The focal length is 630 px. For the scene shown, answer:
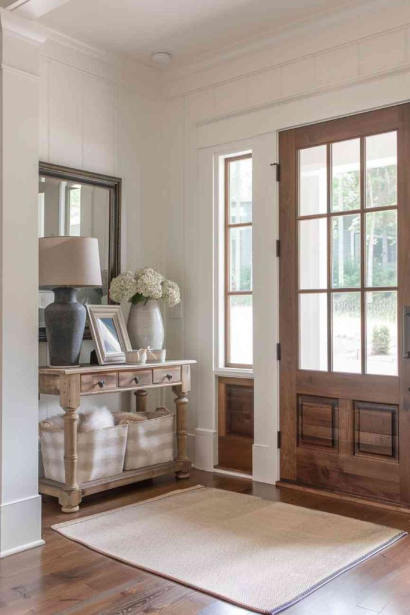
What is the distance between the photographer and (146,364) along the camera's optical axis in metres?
3.87

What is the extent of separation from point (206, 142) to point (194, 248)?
74cm

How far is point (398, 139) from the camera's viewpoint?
3494 mm

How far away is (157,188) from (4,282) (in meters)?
2.00

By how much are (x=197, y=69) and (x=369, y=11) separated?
4.22 ft

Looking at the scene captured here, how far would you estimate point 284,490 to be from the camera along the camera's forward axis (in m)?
3.85

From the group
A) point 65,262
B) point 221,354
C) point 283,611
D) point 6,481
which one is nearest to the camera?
point 283,611

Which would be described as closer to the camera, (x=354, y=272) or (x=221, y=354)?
(x=354, y=272)

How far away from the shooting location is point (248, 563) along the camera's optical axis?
2705 mm

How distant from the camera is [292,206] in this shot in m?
3.94

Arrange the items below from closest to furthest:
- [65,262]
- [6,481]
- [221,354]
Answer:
[6,481], [65,262], [221,354]

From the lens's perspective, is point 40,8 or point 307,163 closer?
point 40,8

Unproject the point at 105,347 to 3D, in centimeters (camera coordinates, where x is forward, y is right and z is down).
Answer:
(387, -61, 25)

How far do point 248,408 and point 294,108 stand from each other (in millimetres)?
1955

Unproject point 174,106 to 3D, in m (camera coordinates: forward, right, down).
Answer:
(4.59, -0.22, -1.47)

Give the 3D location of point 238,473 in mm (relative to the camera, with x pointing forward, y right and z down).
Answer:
(4191, 224, 1107)

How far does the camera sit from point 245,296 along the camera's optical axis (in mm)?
4273

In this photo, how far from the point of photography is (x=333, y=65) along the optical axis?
373cm

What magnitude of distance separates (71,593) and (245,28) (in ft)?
10.7

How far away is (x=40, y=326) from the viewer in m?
3.78

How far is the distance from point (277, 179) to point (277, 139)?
0.26 meters

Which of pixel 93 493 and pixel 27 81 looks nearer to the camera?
pixel 27 81

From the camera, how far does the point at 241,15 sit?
373 cm
